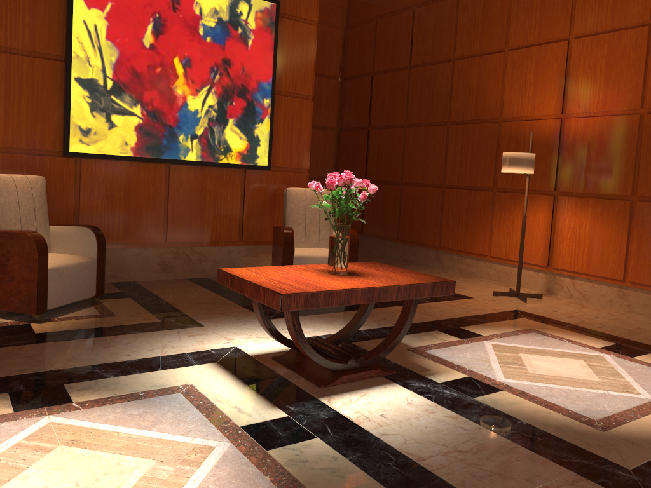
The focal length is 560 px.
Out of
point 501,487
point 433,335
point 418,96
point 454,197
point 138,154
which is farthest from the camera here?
point 418,96

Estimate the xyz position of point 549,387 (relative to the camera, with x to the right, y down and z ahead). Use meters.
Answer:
(1.24, 0.92, 3.12)

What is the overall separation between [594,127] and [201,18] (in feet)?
13.0

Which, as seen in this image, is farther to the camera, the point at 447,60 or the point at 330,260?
the point at 447,60

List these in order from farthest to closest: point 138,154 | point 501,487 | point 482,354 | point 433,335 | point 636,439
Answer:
point 138,154 → point 433,335 → point 482,354 → point 636,439 → point 501,487

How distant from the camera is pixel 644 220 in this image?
5.16 meters

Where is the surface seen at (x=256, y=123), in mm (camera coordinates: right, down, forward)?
(-706, -1002, 5766)

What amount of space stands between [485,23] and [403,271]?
4.38 meters

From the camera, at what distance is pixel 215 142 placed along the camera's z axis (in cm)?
554

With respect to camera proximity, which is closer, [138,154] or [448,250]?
[138,154]

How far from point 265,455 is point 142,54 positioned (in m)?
4.02

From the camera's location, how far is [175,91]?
5265 mm

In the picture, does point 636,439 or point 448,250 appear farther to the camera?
point 448,250

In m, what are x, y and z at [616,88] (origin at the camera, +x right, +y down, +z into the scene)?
(2.78, -1.27, 5.38)

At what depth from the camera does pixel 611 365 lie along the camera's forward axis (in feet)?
11.8

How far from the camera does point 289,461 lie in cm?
214

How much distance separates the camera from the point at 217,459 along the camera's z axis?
6.97ft

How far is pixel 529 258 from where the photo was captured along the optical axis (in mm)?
6156

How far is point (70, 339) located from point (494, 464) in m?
2.56

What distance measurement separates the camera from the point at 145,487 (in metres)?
1.91

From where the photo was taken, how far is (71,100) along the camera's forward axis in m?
4.77

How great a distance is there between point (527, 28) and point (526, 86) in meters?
0.64

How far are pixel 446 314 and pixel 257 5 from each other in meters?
3.52
